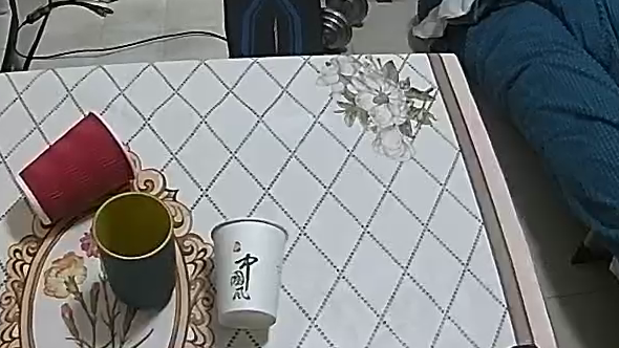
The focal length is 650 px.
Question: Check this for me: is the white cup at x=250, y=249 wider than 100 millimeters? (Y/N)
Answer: N

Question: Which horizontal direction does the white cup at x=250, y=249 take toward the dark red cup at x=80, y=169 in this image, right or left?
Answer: left

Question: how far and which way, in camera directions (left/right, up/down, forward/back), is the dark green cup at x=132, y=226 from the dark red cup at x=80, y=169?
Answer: right: 62 millimeters / down: 51 millimeters / back: 67 millimeters

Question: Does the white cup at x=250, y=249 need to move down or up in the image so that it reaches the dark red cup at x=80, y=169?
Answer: up

